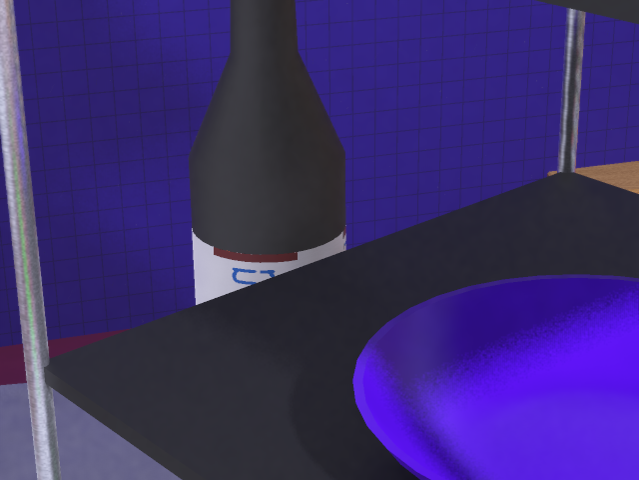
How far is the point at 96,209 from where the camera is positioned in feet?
9.481

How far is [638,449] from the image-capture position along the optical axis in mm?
433

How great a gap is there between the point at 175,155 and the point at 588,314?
244.8 centimetres

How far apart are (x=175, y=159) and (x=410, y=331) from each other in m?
2.465

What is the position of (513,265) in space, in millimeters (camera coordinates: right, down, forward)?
(79, 10, 569)

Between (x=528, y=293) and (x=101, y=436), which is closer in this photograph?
(x=528, y=293)

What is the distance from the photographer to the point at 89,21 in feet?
8.983

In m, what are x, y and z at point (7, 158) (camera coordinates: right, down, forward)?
(-0.103, -0.027, 0.463)

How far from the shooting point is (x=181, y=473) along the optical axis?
0.439 metres

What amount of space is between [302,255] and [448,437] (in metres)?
0.239

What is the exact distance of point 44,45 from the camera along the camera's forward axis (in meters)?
2.731

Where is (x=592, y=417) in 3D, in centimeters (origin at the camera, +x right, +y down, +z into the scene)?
(8.8, 5.7, 45.1)

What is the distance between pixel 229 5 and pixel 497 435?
2434 mm

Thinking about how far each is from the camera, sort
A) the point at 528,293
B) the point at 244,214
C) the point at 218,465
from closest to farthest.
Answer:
the point at 218,465 < the point at 528,293 < the point at 244,214

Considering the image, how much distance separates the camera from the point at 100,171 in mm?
2861

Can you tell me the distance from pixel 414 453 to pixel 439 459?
0.48 inches

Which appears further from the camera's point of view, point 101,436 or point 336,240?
point 101,436

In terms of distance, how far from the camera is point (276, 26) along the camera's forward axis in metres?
0.642

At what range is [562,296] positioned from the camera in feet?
1.599

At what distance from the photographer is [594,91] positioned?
3119 millimetres

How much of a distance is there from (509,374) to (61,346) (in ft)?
8.371

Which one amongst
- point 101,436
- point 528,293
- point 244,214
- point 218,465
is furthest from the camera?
point 101,436
